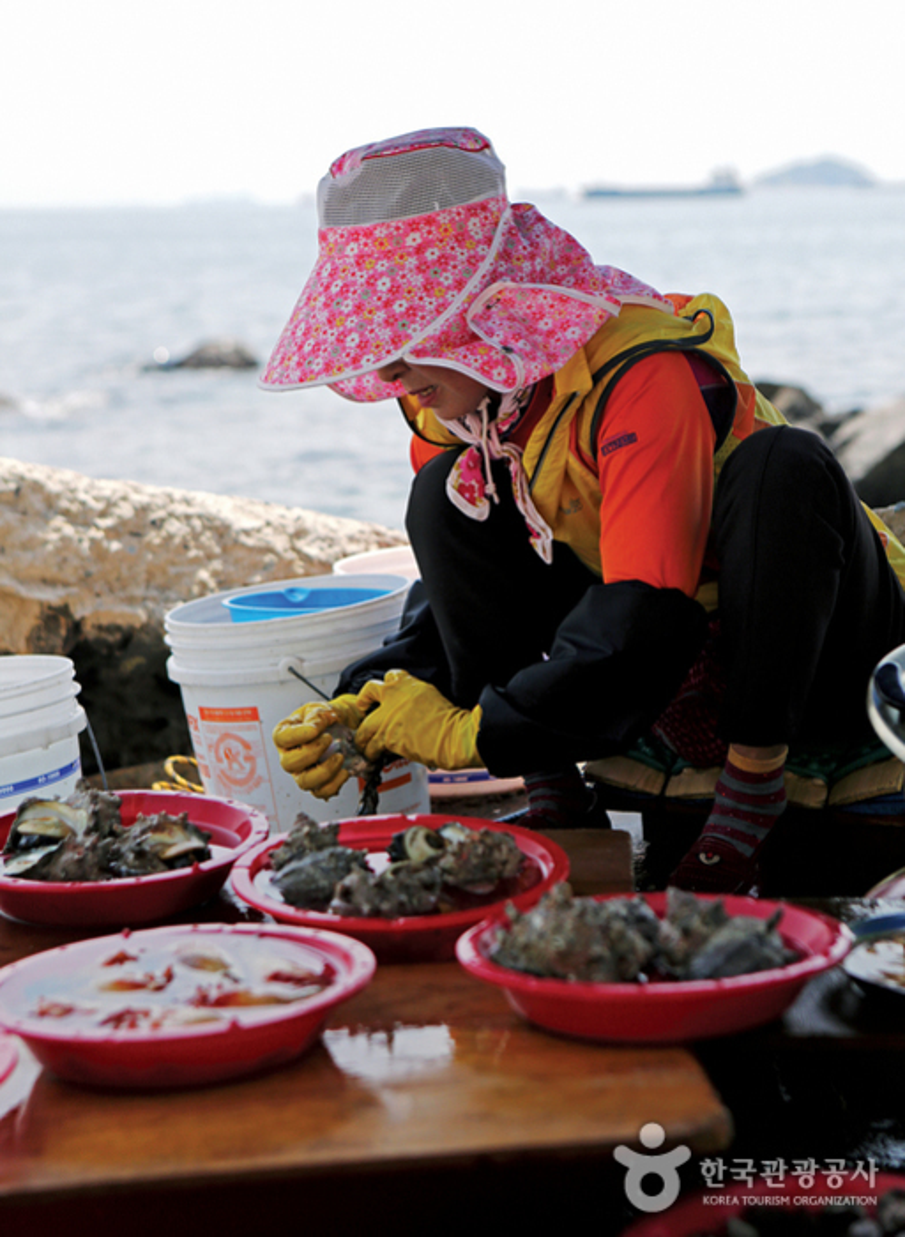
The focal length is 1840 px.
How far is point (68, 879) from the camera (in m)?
1.750
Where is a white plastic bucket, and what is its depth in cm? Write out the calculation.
Position in the image: (271, 691)
Edges: (228, 592), (338, 819)
Apparent span = √((338 − 228)² + (819 − 592)²) = 252 px
True span ≈ 31.0 cm
Depth = focal length × true span / apparent span = 1840 × 31.0 / 252 = 226.3 cm
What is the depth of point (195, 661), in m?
2.276
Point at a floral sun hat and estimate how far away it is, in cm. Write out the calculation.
Position in the image: (439, 274)
Edges: (311, 274), (665, 299)
Apparent span = √((665 − 311)² + (299 − 274)²) = 355 px
True span ≈ 36.9 cm
Depth = focal length × true span / apparent span = 1840 × 36.9 / 355 = 191.3 cm
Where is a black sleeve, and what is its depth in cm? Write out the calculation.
Position in the image: (593, 681)
Edges: (486, 766), (695, 601)
Apparent span = √((695 − 486)² + (766 − 601)²) = 266 px
True span ≈ 27.9 cm
Depth = focal length × true span / apparent span = 1840 × 27.9 / 266 = 193.0 cm
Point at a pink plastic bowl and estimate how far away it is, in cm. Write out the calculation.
Position in the image: (669, 997)
Edges: (474, 976), (842, 958)
Apparent span = √((842 − 474)² + (976 − 958)²) = 368 px
True span ≈ 29.0 cm
Depth = focal length × true span / apparent span = 1840 × 29.0 / 368 = 145.0 cm
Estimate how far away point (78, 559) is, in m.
2.921
